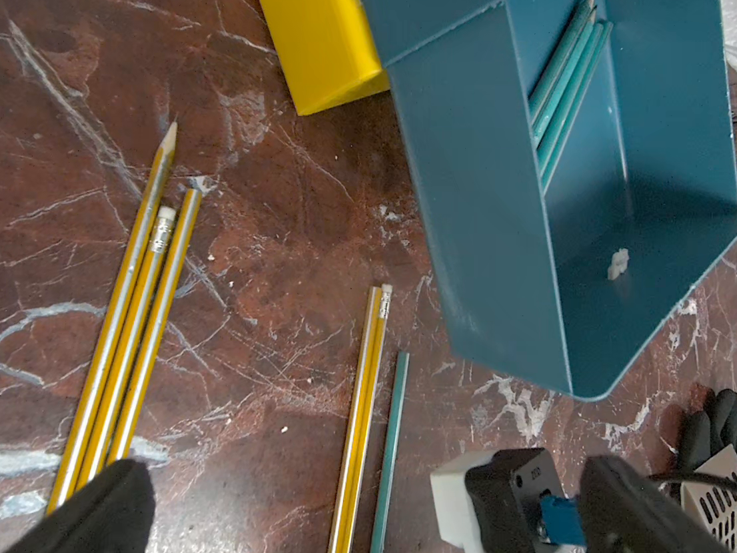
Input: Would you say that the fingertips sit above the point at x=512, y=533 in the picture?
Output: yes
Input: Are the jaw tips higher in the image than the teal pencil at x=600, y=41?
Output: no
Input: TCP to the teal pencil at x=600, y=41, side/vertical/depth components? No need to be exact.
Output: 0.14 meters right, 0.06 meters up, 0.22 meters forward
